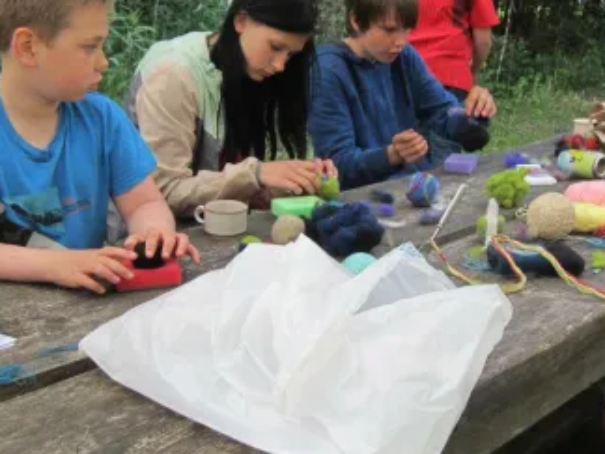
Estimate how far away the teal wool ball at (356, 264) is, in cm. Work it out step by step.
Endpoints: (346, 269), (370, 253)
Physical size ~ 5.5 cm
Size in the image = sqrt((370 - 346)**2 + (269 - 253)**2) = 29 px
Focal length ~ 900 px
Depth = focal length * physical size / size in the image = 900 * 5.5 / 29 = 170.7 cm
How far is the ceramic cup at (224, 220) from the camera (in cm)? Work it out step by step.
Endpoints: (193, 215), (248, 215)
Physical size ~ 12.8 cm
Size in the image = 248 - 193 = 55 px
Depth = focal length * physical size / size in the image = 900 * 12.8 / 55 = 209.5 cm
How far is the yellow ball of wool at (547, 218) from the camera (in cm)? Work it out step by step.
Endpoints: (525, 215), (575, 216)
Physical size ~ 11.3 cm
Size in the image = sqrt((575 - 525)**2 + (216 - 215)**2) = 50 px
Depth = focal length * physical size / size in the image = 900 * 11.3 / 50 = 203.4 cm
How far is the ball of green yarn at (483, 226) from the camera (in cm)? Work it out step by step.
Endpoints: (475, 225), (505, 225)
Physical size ~ 7.1 cm
Size in the image = 505 - 475 = 30 px
Depth = focal length * physical size / size in the image = 900 * 7.1 / 30 = 213.0 cm
